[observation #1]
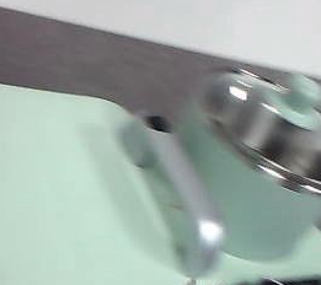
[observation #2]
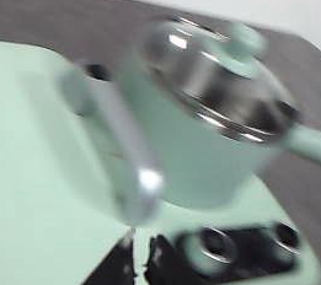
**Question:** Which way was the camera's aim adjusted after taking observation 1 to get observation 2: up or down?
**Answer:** Down.

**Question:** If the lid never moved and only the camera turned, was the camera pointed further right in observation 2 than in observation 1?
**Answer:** Yes.

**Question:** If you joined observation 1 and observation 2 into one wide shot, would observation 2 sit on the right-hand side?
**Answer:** Yes.

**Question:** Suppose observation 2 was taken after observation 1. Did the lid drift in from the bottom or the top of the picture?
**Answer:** The bottom.

